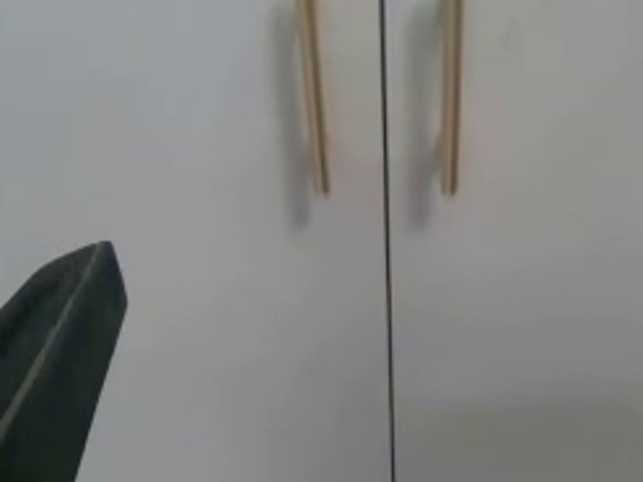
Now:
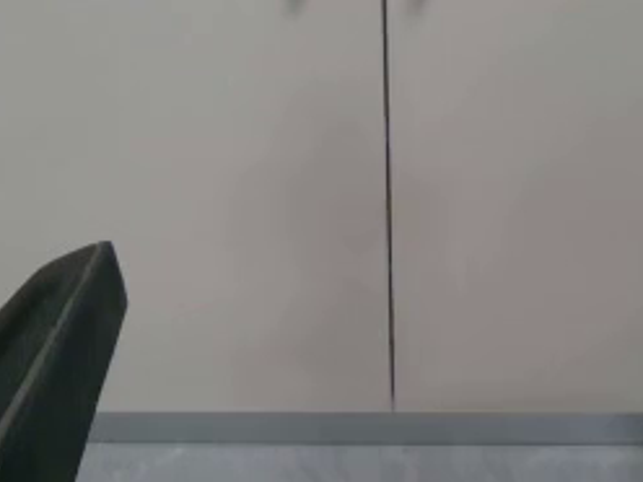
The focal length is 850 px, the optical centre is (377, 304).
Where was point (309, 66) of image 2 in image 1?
[312, 269]
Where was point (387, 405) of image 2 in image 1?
out of view
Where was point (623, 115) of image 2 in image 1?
[619, 310]
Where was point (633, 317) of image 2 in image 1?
[629, 473]
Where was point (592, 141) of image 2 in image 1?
[589, 331]
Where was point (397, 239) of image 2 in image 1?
[398, 410]
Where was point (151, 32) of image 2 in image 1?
[157, 242]
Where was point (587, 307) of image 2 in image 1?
[583, 465]
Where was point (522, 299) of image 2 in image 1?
[520, 458]
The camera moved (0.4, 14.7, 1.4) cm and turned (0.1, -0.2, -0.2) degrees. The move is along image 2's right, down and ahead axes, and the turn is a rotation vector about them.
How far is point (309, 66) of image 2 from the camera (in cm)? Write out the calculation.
In image 1: (312, 269)
Lens distortion: small
With the camera's turn undone = (312, 269) rotated by (-0.1, 0.2, 0.2) degrees = (315, 270)
Disparity in y = 270 - 66 = 204 px
Pixels from centre = 270 - 304 = -34 px
Depth = (focal length × move down - pixels from centre × move ahead) / disparity = (850 × 14.7 - (-34) × 1.4) / 204 = (12495 - (-47.6)) / 204 = 12542.6 / 204 = 61.5 cm
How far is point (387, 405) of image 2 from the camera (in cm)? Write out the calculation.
In image 1: out of view, so can't triangulate
Estimated depth ≈ 86.3 cm
